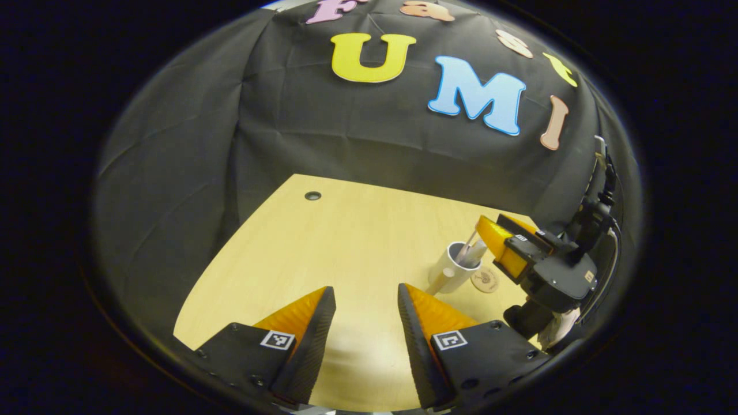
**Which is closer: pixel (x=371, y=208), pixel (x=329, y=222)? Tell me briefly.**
Should be pixel (x=329, y=222).

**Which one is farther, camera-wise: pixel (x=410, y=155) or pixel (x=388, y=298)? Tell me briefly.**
pixel (x=410, y=155)

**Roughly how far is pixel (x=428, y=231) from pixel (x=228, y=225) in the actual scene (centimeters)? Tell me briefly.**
Around 100 centimeters.

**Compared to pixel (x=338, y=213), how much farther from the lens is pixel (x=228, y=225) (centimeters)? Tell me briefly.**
by 25 centimeters

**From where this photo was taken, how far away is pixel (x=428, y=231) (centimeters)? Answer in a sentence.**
I'd say 53 centimeters.

